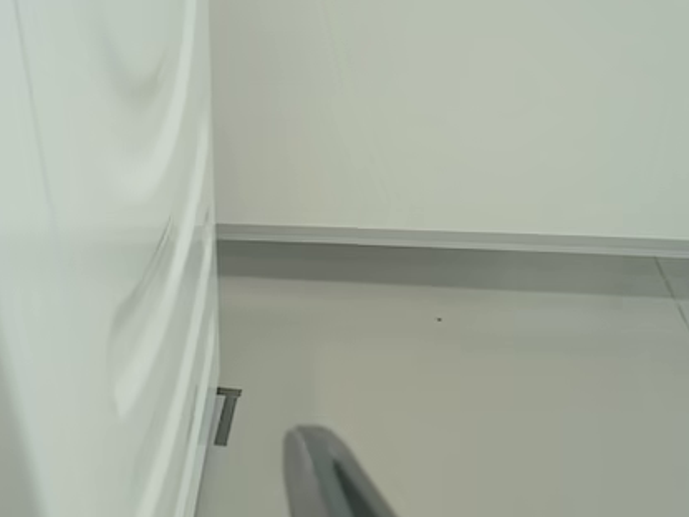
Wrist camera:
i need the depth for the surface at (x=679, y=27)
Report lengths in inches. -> 34.6 inches or so.
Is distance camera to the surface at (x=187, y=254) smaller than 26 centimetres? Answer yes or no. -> no
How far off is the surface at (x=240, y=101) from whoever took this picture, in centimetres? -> 90.1 centimetres.
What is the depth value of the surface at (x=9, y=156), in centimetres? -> 23.5 centimetres, roughly.
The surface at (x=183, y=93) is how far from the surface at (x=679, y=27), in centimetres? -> It's about 50.9 centimetres.
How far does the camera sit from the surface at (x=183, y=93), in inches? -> 21.9 inches from the camera.
